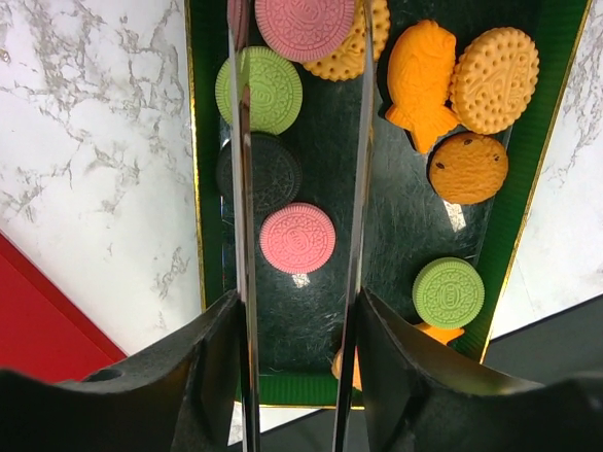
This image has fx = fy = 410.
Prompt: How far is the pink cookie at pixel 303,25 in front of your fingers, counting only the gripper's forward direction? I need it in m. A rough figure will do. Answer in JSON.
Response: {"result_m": 0.11}

